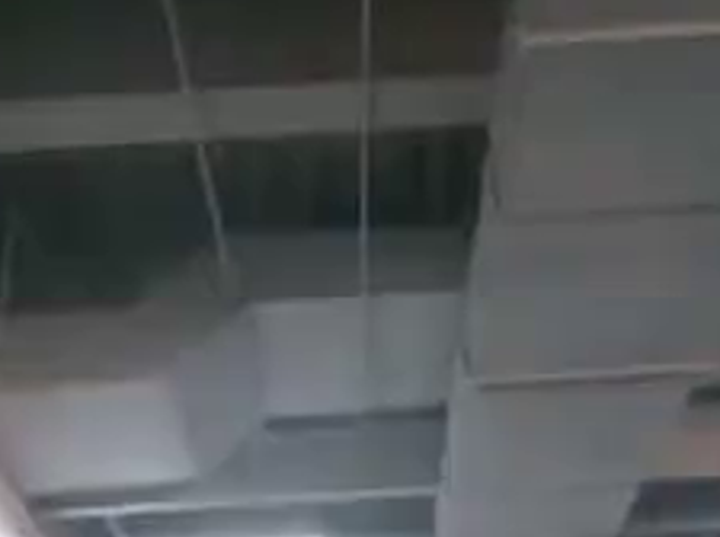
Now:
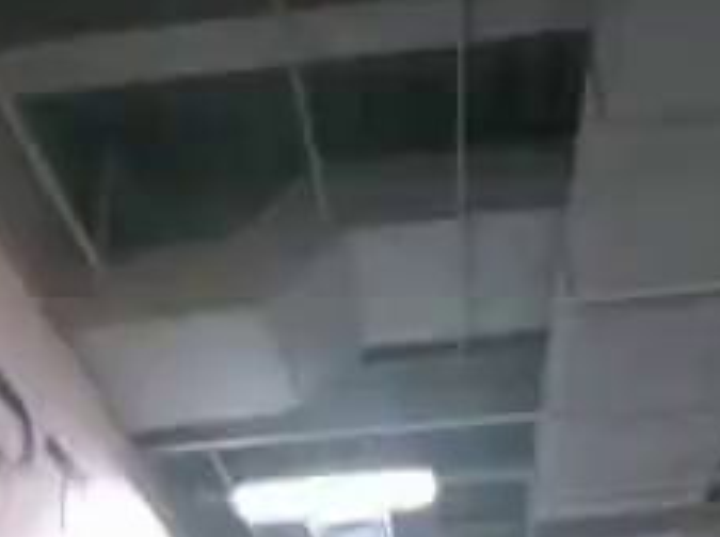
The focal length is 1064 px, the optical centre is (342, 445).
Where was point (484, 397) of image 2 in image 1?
[385, 470]
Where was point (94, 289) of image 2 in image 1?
out of view
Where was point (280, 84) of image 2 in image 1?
[186, 160]
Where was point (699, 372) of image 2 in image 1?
[590, 454]
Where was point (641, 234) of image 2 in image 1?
[535, 322]
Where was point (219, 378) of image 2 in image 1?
[117, 445]
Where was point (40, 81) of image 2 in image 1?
out of view
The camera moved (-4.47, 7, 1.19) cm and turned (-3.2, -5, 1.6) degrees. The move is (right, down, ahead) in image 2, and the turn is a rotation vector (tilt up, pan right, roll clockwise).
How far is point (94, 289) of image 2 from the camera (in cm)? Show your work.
In image 1: out of view, so can't triangulate
Estimated depth ≈ 536.4 cm
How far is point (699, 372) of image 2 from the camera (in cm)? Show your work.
In image 1: (590, 454)
Lens distortion: small
With the camera's turn undone = (590, 454) rotated by (3.2, 5, -1.6) degrees = (690, 386)
Parallax in y = 386 − 372 = 14 px
Pixels from centre = 386 − 445 = -59 px
Depth = (focal length × move down − pixels from centre × move ahead) ÷ parallax = (1064 × 7 − (-59) × 1.19) ÷ 14 = (7448 − (-70.21)) ÷ 14 = 7518.21 ÷ 14 = 537.0 cm
